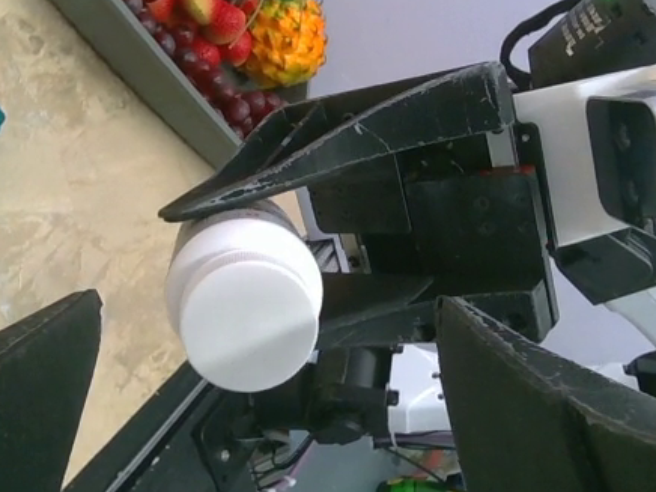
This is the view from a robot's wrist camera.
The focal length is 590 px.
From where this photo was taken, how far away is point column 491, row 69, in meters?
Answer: 0.185
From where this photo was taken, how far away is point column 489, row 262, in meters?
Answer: 0.223
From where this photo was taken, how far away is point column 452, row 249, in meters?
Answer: 0.230
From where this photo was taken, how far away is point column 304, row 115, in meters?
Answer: 0.239
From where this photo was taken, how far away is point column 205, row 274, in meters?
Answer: 0.159
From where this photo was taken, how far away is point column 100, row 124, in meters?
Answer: 0.434
